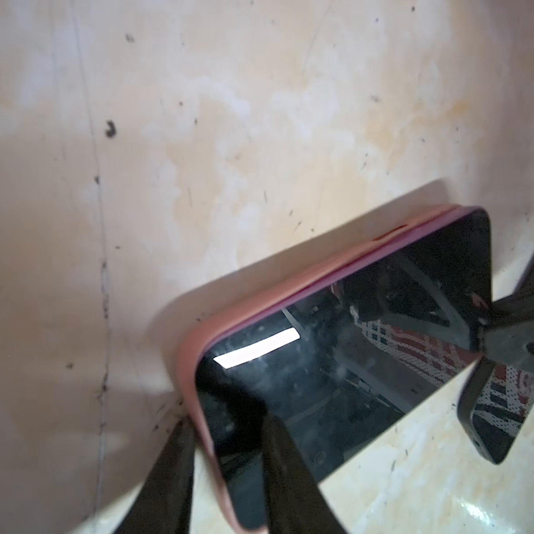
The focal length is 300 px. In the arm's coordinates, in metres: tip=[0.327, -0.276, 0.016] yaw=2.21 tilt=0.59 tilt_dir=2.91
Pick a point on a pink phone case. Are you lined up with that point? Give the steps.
Pink phone case: pixel (265, 303)
Going straight down, the gripper lands at: (227, 437)
Gap right in the image ≈ 0.014 m
Gap up in the image ≈ 0.039 m
Image right, in the arm's axes = (cos(yaw), sin(yaw)) = (cos(2.21), sin(2.21)) = (-0.597, 0.803)
Image up, in the arm's axes = (-sin(yaw), cos(yaw)) = (-0.803, -0.597)
Move = gap right × image right + gap up × image up = 0.014 × (-0.597, 0.803) + 0.039 × (-0.803, -0.597) = (-0.040, -0.012) m
Goal = tip + move = (0.327, -0.276) + (-0.040, -0.012) = (0.287, -0.288) m
Length of the move = √((-0.040)² + (-0.012)²) = 0.042 m
Lined up (within 0.02 m)? 0.042 ≥ 0.02, so no
